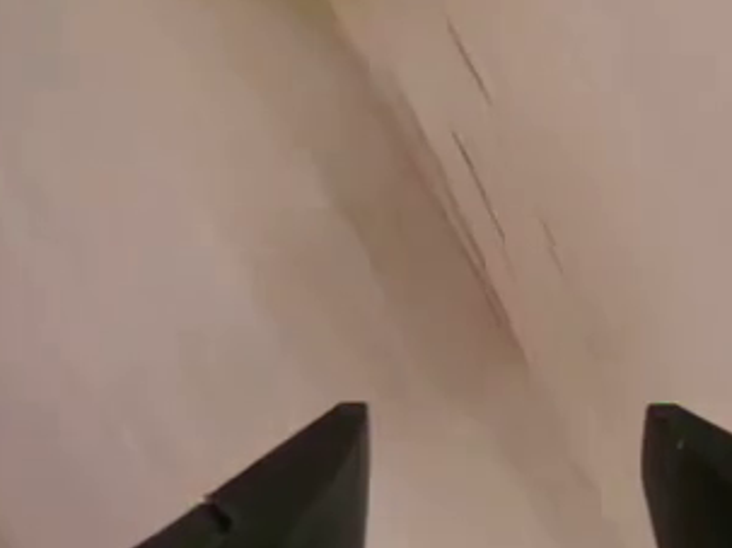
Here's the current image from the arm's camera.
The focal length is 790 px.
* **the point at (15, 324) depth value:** 18.1 centimeters
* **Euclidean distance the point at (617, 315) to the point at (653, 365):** 1.4 centimeters
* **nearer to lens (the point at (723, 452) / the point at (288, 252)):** the point at (723, 452)
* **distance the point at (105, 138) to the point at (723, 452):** 14.4 centimeters
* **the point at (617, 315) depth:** 17.1 centimeters
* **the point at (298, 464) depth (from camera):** 8.5 centimeters
